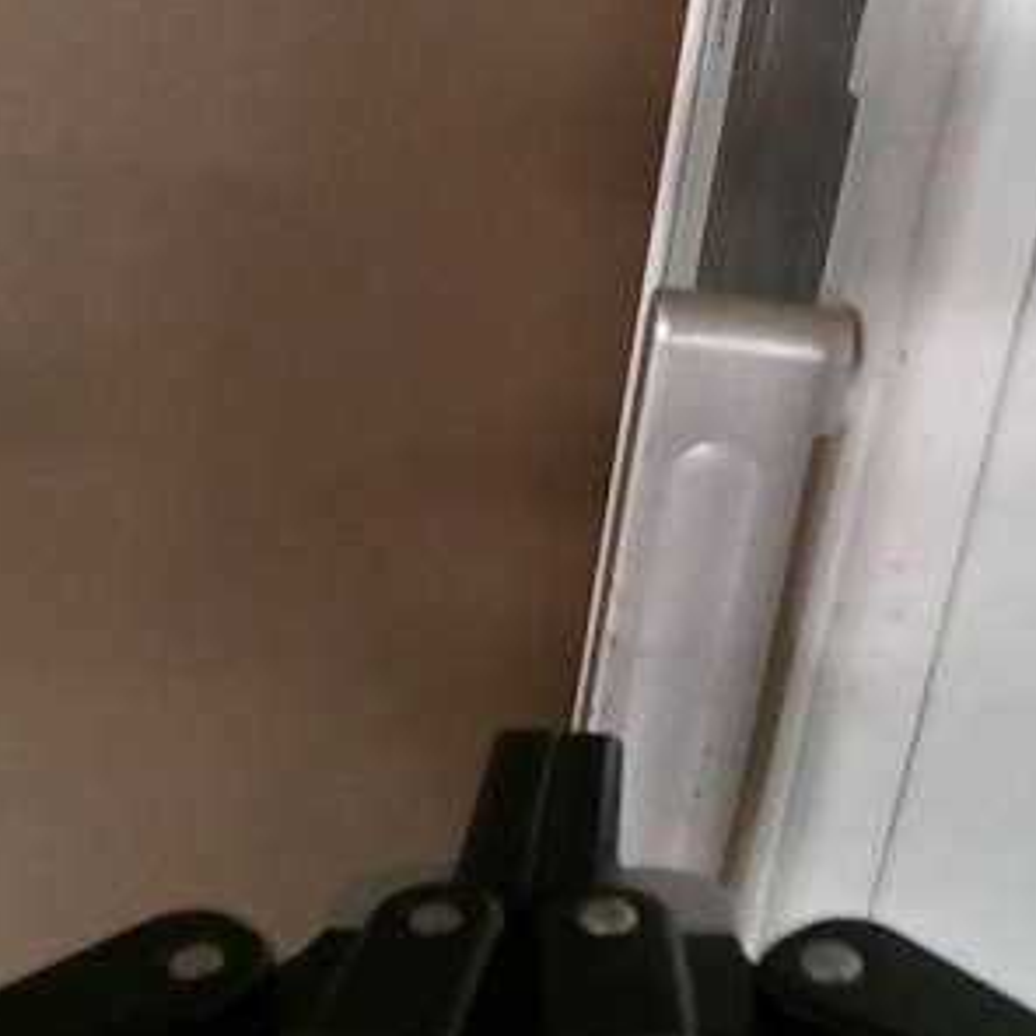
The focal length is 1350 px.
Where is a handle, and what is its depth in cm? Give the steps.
Location: (740, 376)
Endpoints: (607, 560), (779, 595)
Apparent size = sqrt((779 - 607)^2 + (595 - 560)^2) = 176 px
True size ≈ 2.4 cm
Distance = focal length * true size / apparent size = 1350 * 2.4 / 176 = 18.4 cm
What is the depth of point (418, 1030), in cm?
9.3
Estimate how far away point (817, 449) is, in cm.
17.8
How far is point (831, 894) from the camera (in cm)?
18.1
